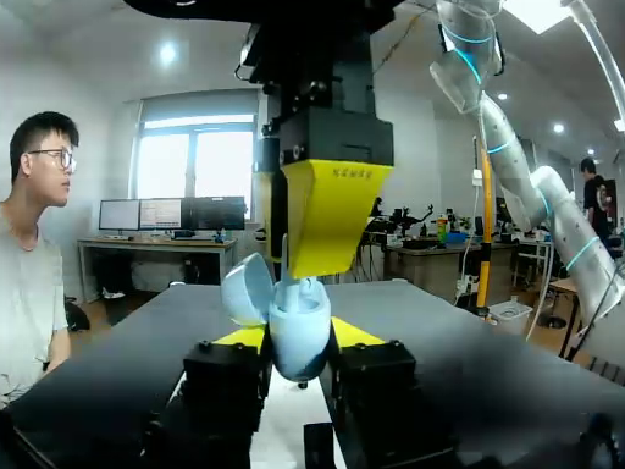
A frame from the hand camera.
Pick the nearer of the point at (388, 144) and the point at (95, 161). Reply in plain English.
Of the point at (388, 144) and the point at (95, 161), nearest the camera position is the point at (388, 144).
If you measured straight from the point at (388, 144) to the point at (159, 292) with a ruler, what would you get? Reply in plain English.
A straight line from the point at (388, 144) to the point at (159, 292) would be 3.07 meters long.
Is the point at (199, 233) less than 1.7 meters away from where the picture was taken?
No
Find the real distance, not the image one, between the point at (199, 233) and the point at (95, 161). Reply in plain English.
The segment joining the point at (199, 233) and the point at (95, 161) has a length of 1.55 meters.
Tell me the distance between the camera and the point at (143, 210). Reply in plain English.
From the lens, the point at (143, 210) is about 2.20 meters away.
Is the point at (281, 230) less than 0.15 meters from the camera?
Yes
